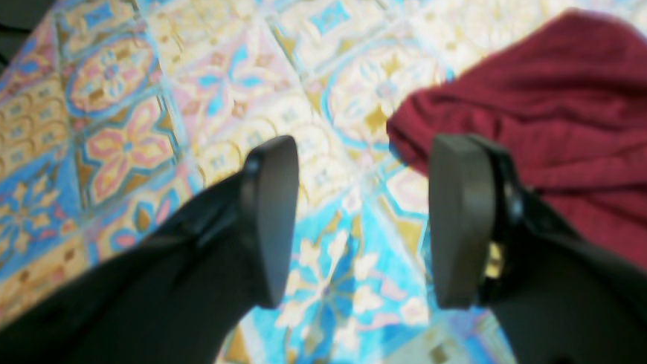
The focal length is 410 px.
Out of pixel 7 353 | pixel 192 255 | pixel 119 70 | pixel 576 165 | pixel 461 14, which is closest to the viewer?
pixel 7 353

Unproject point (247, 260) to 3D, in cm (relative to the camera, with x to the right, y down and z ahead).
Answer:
(-1.6, 1.7, 9.2)

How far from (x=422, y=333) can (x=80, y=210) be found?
0.864 feet

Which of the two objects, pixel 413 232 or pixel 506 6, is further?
pixel 506 6

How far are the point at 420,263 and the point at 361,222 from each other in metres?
0.042

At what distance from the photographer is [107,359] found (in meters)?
0.060

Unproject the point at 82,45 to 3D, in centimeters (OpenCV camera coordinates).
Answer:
(-23.3, -13.4, 43.0)

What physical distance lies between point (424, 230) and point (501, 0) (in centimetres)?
17.7

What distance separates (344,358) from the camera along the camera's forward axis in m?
0.200

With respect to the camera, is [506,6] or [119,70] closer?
[506,6]

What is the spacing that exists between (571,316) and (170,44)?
0.388 meters

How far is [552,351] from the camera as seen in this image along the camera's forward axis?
0.231ft

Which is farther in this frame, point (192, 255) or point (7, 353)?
point (192, 255)

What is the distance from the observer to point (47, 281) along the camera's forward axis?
29.7 cm

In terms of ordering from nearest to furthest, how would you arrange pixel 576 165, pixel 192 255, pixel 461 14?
pixel 192 255 < pixel 576 165 < pixel 461 14

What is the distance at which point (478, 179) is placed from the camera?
3.25 inches

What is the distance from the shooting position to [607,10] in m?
0.233

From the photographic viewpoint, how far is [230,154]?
0.962 feet

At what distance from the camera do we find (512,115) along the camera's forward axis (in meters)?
0.224

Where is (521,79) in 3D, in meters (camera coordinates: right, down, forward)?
(0.119, -0.062, 0.230)

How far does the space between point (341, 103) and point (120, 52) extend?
0.791 ft

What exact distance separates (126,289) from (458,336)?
16.1 cm

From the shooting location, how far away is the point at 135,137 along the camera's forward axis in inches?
13.23
